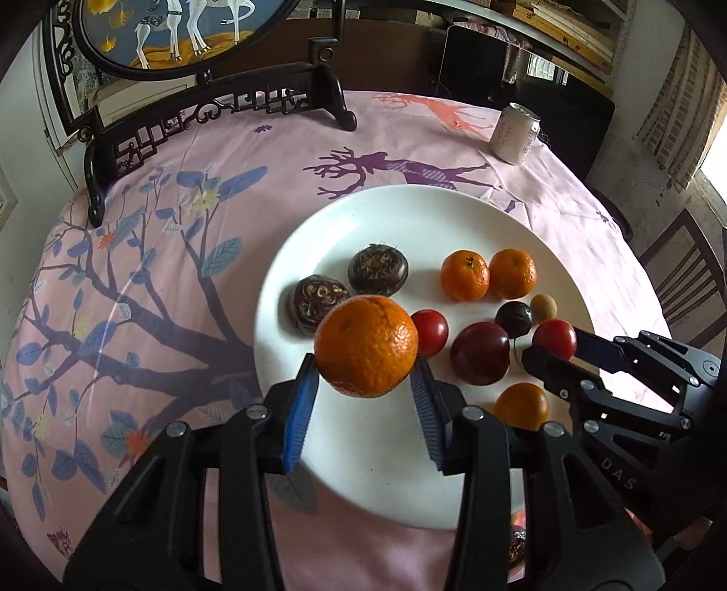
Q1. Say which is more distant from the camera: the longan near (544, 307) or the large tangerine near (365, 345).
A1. longan

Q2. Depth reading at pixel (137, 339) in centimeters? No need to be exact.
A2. 16

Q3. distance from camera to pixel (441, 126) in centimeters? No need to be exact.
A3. 40

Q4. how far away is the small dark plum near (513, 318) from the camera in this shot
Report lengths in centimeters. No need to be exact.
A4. 18

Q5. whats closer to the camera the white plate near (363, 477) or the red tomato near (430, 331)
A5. white plate

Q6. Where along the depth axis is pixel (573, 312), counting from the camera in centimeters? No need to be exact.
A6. 19

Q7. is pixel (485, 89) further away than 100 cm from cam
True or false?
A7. true

